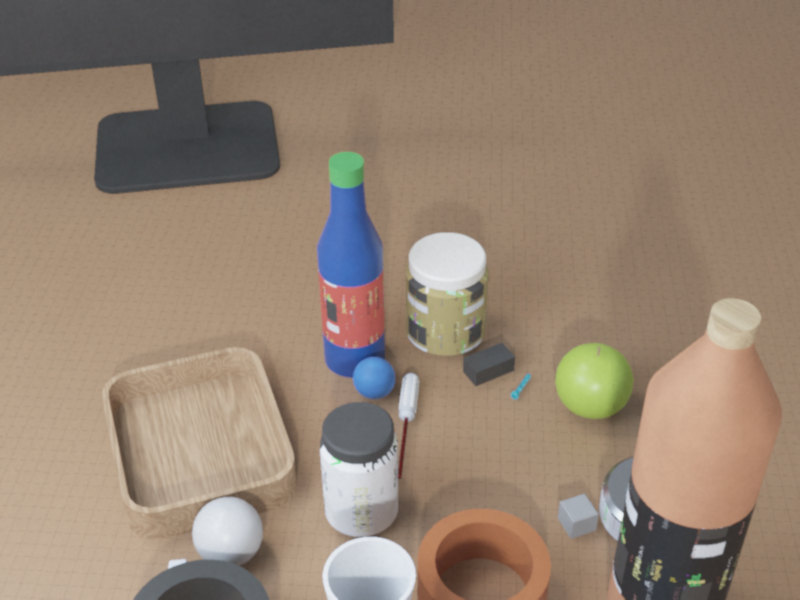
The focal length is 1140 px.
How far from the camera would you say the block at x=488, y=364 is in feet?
3.6 ft

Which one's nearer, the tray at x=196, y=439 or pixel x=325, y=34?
The tray at x=196, y=439

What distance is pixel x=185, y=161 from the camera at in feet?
4.5 ft

